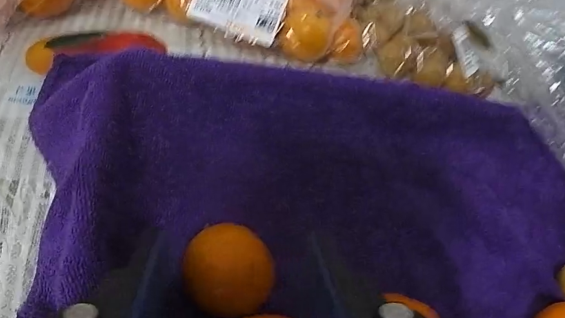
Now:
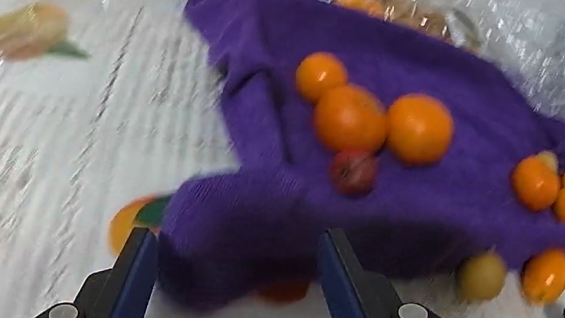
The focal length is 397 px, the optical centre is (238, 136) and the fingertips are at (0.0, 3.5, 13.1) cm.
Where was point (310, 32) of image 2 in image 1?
[223, 128]
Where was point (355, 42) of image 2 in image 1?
[310, 118]
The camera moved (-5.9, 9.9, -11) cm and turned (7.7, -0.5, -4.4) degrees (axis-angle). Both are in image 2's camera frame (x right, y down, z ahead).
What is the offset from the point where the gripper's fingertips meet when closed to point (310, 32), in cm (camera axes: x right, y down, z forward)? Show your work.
Same point in image 1: (223, 128)
Lens distortion: small
Corrected for the turn = (223, 128) rotated by (-7.7, 0.5, 4.4) degrees = (225, 180)
Parallax in y = 180 - 32 = 148 px
Pixels from centre = 180 - 136 = 44 px
Depth = (focal length * move down - pixels from centre * move ahead) / parallax = (397 * 9.9 - 44 * (-11)) / 148 = (3930.3 - (-484)) / 148 = 4414.3 / 148 = 29.8 cm
Right of the camera: about 5.6 cm
Down from the camera: about -8.1 cm
From the fingertips = (right, down, depth) - fingertips = (5.6, -8.1, 29.8) - (0.0, 3.5, 13.1) = (5.6, -11.6, 16.7) cm
Is that point where the fingertips would close? no
